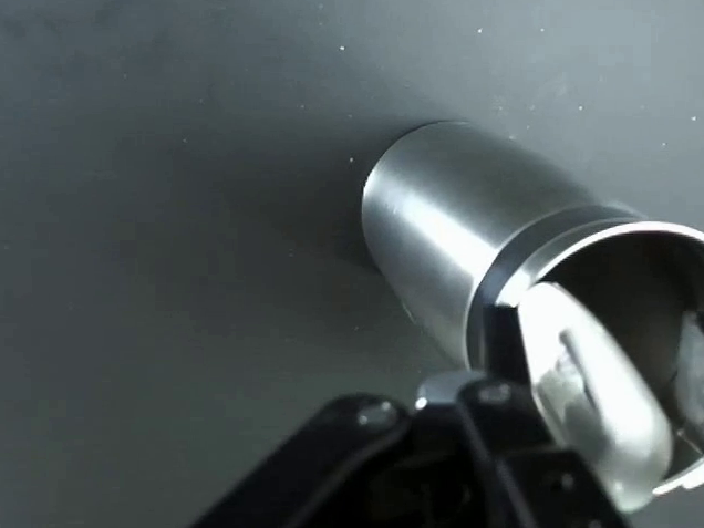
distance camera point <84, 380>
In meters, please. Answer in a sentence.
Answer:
From the viewpoint of this photo, point <84, 380> is 0.446 m away.
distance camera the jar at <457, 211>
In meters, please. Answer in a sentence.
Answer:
From the viewpoint of this photo, the jar at <457, 211> is 0.293 m away.
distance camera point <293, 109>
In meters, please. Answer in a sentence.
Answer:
From the viewpoint of this photo, point <293, 109> is 0.420 m away.
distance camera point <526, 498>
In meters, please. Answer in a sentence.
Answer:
From the viewpoint of this photo, point <526, 498> is 0.092 m away.
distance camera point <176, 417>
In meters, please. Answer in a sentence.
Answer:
From the viewpoint of this photo, point <176, 417> is 0.457 m away.
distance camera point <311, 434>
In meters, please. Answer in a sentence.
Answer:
From the viewpoint of this photo, point <311, 434> is 0.116 m away.
